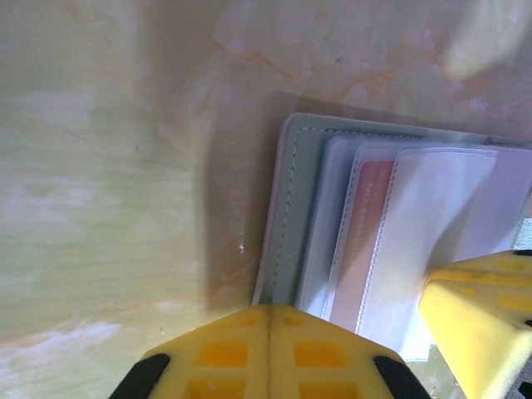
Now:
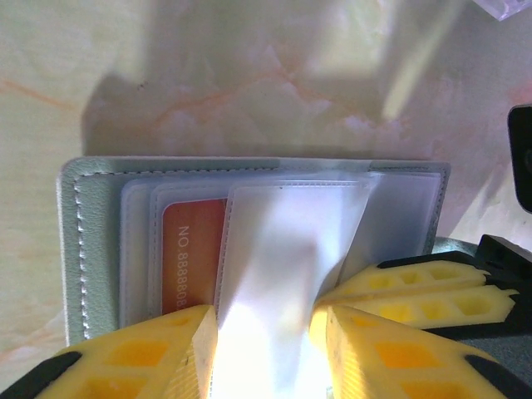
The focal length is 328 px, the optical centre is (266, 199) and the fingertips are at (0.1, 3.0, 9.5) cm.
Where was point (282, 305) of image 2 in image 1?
[409, 265]
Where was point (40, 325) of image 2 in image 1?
[239, 268]
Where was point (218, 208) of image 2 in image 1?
[389, 168]
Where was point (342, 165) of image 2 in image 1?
[468, 138]
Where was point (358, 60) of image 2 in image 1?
[489, 44]
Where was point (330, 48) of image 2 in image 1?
[470, 33]
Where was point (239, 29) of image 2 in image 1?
[410, 13]
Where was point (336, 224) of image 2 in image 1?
[459, 191]
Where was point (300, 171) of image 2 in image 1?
[440, 141]
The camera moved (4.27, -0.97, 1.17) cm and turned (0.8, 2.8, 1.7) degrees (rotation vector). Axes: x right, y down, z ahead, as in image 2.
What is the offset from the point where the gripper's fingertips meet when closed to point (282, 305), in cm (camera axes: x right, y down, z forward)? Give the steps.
Match in image 1: (409, 265)
Lens distortion: small
Corrected for the turn = (409, 265) rotated by (-0.8, -2.8, -1.7) degrees = (393, 264)
Shift in x = 393 - 282 = 111 px
Pixels from centre = 393 - 266 = 127 px
Depth = (focal length * move right - pixels from centre * move ahead) / shift = (328 * 4.27 - 127 * 1.17) / 111 = (1400.56 - 148.59) / 111 = 1251.97 / 111 = 11.3 cm
Right of the camera = (x - centre x) * depth / focal length = (282 - 266) * 11.3 / 328 = 0.6 cm
Down from the camera = (y - centre y) * depth / focal length = (305 - 199) * 11.3 / 328 = 3.7 cm
From the fingertips = (right, down, depth) - fingertips = (0.6, 3.7, 11.3) - (0.1, 3.0, 9.5) = (0.5, 0.7, 1.8) cm
Between the fingers? maybe
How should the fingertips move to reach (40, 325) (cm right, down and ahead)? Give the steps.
Match in image 1: (239, 268)
Lens distortion: small
Corrected for the turn = (239, 268) rotated by (-0.8, -2.8, -1.7) degrees = (225, 274)
Shift in x = 225 - 40 = 185 px
Pixels from centre = 225 - 266 = -41 px
Depth = (focal length * move right - pixels from centre * move ahead) / shift = (328 * 4.27 - (-41) * 1.17) / 185 = (1400.56 - (-47.97)) / 185 = 1448.53 / 185 = 7.8 cm
Right of the camera = (x - centre x) * depth / focal length = (40 - 266) * 7.8 / 328 = -5.4 cm
Down from the camera = (y - centre y) * depth / focal length = (325 - 199) * 7.8 / 328 = 3.0 cm
From the fingertips = (right, down, depth) - fingertips = (-5.4, 3.0, 7.8) - (0.1, 3.0, 9.5) = (-5.5, 0.0, -1.7) cm
Between the fingers? no
